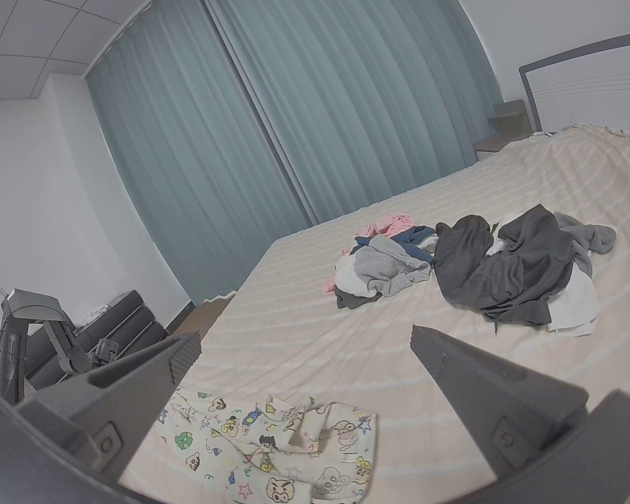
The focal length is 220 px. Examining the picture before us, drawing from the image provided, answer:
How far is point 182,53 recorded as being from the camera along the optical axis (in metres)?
1.18

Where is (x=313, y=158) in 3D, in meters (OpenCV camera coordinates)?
(-0.008, -0.661, 1.514)

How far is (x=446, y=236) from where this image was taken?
24.65 inches

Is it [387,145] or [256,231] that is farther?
[256,231]

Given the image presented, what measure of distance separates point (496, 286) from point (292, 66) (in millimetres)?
1671

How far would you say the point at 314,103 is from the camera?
133.8 cm

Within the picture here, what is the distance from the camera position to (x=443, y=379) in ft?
0.26

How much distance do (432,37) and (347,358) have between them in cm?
192.9

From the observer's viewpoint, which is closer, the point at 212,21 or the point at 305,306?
the point at 305,306

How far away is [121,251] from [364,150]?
2265 millimetres

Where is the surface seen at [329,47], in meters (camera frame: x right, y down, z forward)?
(0.121, -1.378, 1.150)

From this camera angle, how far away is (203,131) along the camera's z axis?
1.49 m

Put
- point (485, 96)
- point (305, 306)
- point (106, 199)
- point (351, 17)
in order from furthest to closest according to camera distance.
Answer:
point (106, 199)
point (485, 96)
point (351, 17)
point (305, 306)

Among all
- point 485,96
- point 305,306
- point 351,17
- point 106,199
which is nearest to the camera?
point 305,306

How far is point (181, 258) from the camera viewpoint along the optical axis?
2.05 m

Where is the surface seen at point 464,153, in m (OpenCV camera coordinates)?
(1.136, -0.698, 1.404)

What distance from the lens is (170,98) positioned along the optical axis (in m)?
1.36

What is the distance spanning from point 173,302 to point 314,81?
2.39 metres

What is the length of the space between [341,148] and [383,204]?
0.53 meters

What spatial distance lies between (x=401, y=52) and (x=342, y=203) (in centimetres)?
117.3

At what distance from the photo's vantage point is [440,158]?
1.43m

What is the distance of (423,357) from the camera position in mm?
93

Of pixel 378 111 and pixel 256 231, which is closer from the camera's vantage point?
pixel 378 111
